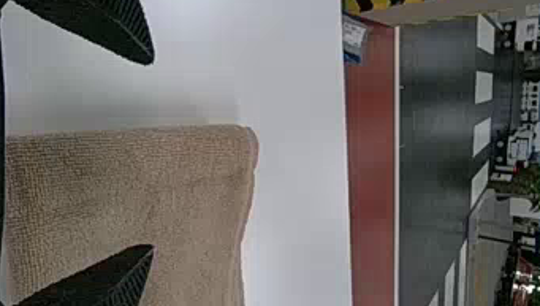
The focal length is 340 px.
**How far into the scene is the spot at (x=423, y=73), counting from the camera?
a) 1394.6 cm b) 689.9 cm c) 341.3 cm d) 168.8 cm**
c

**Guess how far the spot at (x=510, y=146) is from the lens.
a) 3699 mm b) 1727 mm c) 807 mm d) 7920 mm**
d

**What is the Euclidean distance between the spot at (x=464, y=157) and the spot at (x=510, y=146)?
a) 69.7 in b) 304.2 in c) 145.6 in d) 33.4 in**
c

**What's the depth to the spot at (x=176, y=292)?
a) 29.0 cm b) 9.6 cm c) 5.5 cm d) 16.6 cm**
a

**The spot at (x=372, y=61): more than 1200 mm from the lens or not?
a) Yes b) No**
a

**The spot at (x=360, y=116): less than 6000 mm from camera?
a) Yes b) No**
a

